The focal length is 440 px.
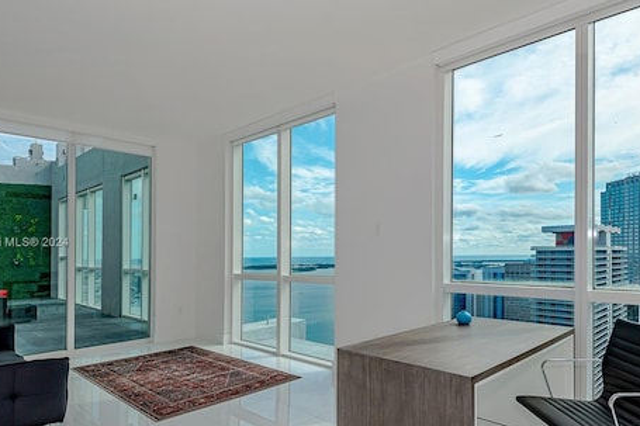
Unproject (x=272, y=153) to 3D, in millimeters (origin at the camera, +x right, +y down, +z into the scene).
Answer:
(-641, -791, 6090)

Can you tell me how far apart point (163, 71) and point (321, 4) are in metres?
1.89

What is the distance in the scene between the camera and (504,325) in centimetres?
308

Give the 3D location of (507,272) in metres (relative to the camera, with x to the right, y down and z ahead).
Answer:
(1.53, 0.49, 3.49)

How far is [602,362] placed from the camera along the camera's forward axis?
252 cm

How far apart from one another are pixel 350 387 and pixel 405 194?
7.08 ft

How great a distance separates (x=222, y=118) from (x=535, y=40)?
389 centimetres

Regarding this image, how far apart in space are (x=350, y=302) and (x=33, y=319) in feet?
13.1

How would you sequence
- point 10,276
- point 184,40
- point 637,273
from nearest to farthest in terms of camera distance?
point 637,273 → point 184,40 → point 10,276

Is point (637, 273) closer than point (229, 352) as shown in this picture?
Yes

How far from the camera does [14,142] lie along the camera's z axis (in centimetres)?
558

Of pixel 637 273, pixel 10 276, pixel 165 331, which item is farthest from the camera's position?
pixel 165 331

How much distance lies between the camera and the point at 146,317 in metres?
6.47

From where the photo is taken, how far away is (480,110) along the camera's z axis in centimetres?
378

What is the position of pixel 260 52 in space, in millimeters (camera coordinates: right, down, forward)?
(-510, -1397, 3991)

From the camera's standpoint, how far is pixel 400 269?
408 centimetres

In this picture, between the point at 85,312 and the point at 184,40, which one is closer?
the point at 184,40

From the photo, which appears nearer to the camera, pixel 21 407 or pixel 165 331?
pixel 21 407

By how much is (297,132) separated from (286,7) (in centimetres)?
252

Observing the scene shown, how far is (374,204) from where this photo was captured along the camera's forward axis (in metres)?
4.38

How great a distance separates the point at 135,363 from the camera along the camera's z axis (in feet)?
17.1

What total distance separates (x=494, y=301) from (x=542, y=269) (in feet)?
1.52

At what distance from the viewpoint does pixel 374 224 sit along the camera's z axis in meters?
4.37
